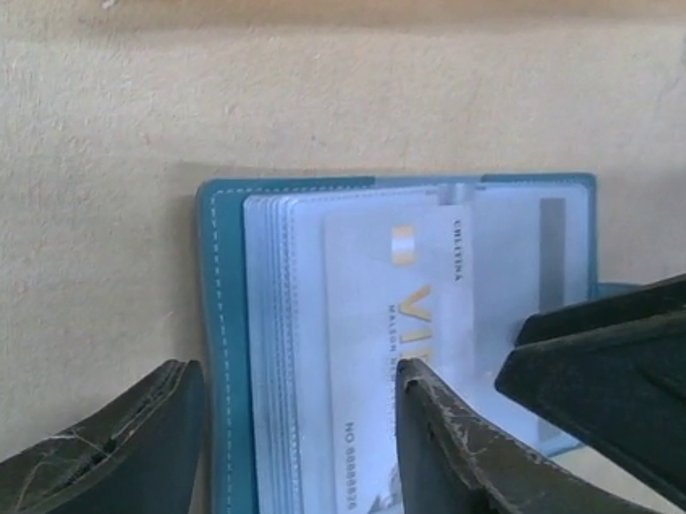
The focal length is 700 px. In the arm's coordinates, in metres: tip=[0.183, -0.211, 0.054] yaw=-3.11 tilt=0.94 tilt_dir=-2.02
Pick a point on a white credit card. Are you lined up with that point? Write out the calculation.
White credit card: at (395, 249)
Where the gripper would land if it went straight down: (230, 355)
Gap right in the image ≈ 0.046 m
Gap up in the image ≈ 0.028 m
Image right, in the arm's axes = (cos(yaw), sin(yaw)) = (cos(-3.11), sin(-3.11)) = (-1.000, -0.032)
Image up, in the arm's axes = (-sin(yaw), cos(yaw)) = (0.032, -1.000)
Move = gap right · image right + gap up · image up = 0.046 · (-1.000, -0.032) + 0.028 · (0.032, -1.000) = (-0.045, -0.029) m
Goal = tip + move = (0.183, -0.211) + (-0.045, -0.029) = (0.138, -0.240) m
Length of the move = √((-0.045)² + (-0.029)²) = 0.054 m
Lined up (within 0.02 m)? 0.054 ≥ 0.02, so no
